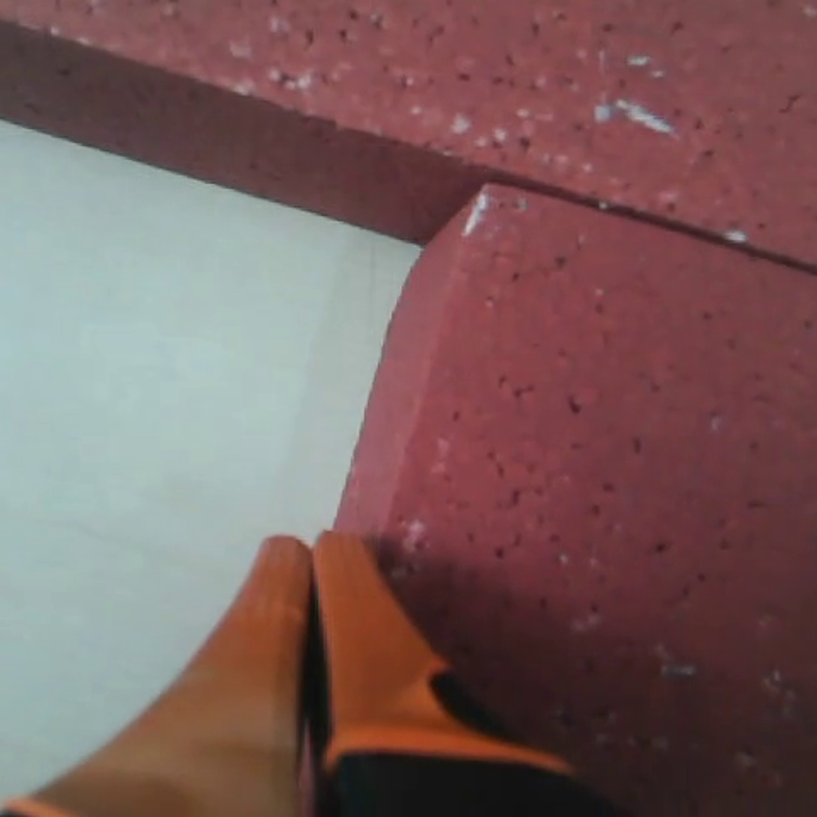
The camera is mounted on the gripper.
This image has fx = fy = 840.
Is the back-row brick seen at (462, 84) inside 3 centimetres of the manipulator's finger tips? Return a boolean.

false

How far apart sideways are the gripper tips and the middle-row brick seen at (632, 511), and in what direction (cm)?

4.6 centimetres to the right

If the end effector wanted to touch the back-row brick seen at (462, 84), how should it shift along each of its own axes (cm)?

2.2 centimetres to the right; 6.8 centimetres up; 3.2 centimetres forward

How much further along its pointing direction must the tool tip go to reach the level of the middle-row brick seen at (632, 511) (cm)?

0.7 centimetres

